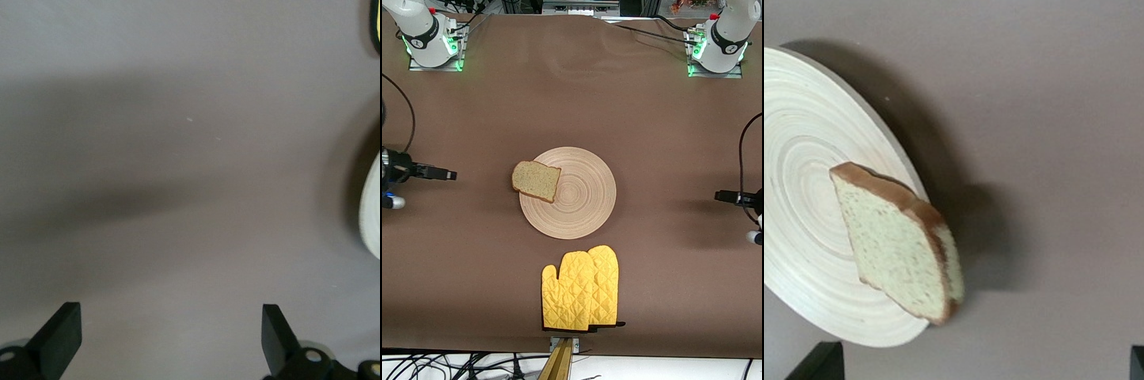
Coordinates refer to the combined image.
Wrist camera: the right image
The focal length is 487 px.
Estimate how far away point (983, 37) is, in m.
0.324
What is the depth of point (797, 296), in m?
0.512
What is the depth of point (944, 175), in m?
0.393
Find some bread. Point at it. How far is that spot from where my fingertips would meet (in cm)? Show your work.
Where the fingertips would meet: pixel (991, 355), depth ≈ 16.4 cm
Bread: pixel (901, 246), depth ≈ 35.9 cm
Forward = object depth - fingertip depth = 35.9 - 16.4 = 19.5 cm
Right of the fingertips ≈ -7.9 cm
Down from the fingertips ≈ -1.0 cm
Distance = √(forward² + right² + down²) = √(19.5² + (-7.9)² + (-1.0)²) = 21.1 cm
